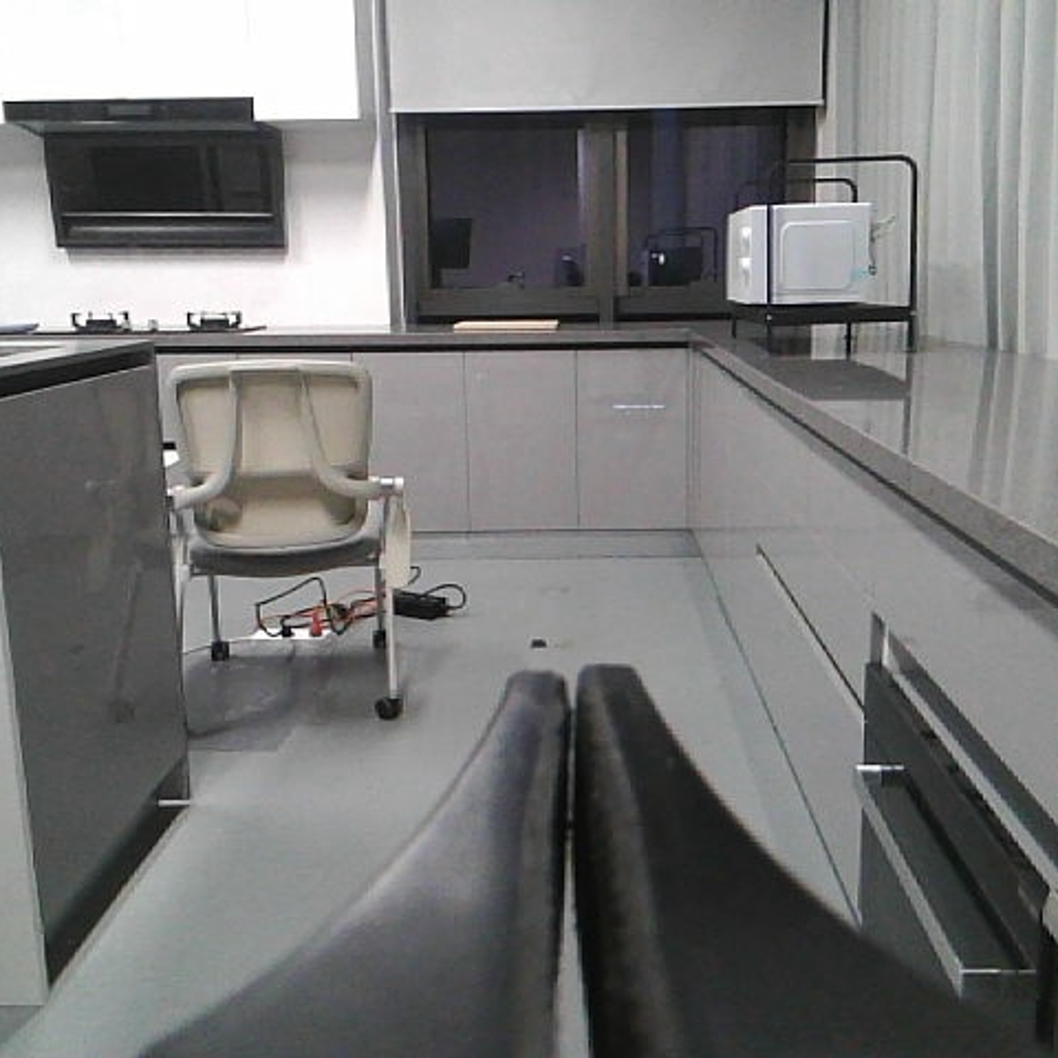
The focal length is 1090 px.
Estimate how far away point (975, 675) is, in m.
1.05
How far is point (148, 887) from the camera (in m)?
1.72
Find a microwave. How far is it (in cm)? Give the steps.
Position in the image: (799, 252)
Edges: (800, 203), (800, 303)
Size in the image = 303 - 203 = 100 px
Actual size ≈ 23.9 cm
Depth = focal length · actual size / size in the image = 1090 · 23.9 / 100 = 260.5 cm
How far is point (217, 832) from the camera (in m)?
1.87
